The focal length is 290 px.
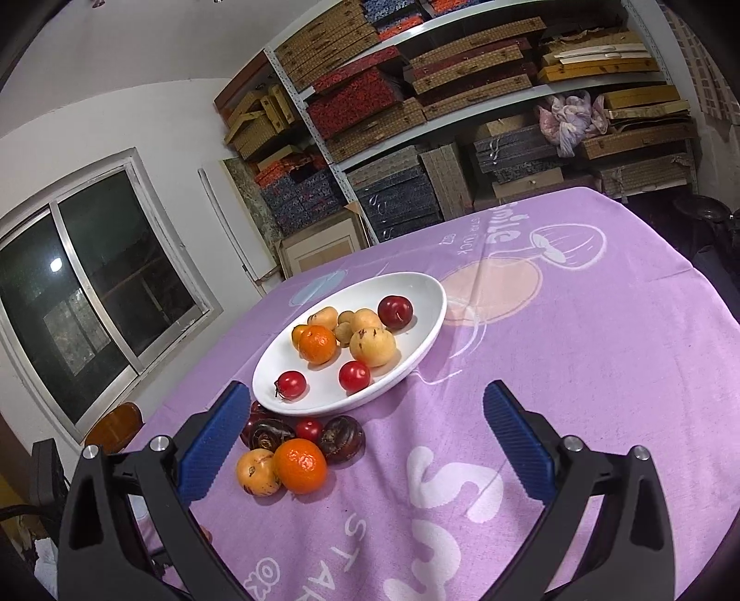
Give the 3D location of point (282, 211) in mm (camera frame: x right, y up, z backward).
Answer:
(-558, 624, -1768)

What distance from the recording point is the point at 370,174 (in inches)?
54.18

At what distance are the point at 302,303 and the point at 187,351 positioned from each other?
1040mm

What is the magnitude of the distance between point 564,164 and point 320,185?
1323mm

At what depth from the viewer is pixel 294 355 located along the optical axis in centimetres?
40.1

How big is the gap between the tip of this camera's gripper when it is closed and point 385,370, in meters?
0.15

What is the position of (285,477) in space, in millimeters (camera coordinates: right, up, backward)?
(-61, -130, -179)

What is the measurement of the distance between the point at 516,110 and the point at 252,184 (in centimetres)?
165.8

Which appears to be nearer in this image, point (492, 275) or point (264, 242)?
point (492, 275)

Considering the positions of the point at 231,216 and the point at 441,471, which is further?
the point at 231,216

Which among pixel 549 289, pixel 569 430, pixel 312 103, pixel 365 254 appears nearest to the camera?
pixel 569 430

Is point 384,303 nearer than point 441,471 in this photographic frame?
No

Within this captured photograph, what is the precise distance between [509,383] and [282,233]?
1888mm

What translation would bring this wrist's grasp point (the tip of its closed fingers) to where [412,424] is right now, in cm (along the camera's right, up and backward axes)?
(3.4, -5.6, -7.5)

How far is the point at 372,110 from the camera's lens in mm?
1058

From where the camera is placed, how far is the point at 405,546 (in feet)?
0.42

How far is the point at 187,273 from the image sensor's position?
4.633 ft

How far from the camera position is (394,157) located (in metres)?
1.28

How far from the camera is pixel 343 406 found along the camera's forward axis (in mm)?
226

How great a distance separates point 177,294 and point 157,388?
568mm

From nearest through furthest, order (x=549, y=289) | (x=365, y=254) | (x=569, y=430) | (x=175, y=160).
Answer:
(x=569, y=430)
(x=549, y=289)
(x=365, y=254)
(x=175, y=160)

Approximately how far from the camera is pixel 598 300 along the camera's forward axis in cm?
21.5

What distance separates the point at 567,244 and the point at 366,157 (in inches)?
47.86

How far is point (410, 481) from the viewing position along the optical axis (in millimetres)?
161

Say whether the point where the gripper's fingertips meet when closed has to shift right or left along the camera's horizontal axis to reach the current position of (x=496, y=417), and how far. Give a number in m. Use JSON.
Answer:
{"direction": "right", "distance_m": 0.049}

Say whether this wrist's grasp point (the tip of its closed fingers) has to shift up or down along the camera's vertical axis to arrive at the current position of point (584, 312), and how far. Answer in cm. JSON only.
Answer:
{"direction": "up", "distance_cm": 2.9}

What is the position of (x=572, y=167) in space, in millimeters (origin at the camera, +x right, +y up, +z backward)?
(925, 616, -915)
